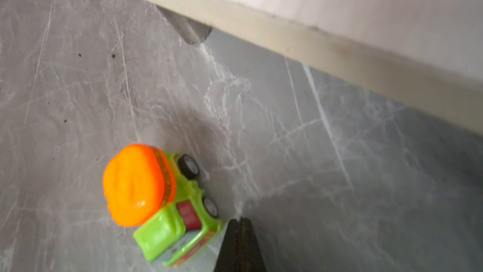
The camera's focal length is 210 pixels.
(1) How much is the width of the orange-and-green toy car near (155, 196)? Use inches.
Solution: 2.1 inches
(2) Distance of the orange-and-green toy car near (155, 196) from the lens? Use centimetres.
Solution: 8.0 centimetres
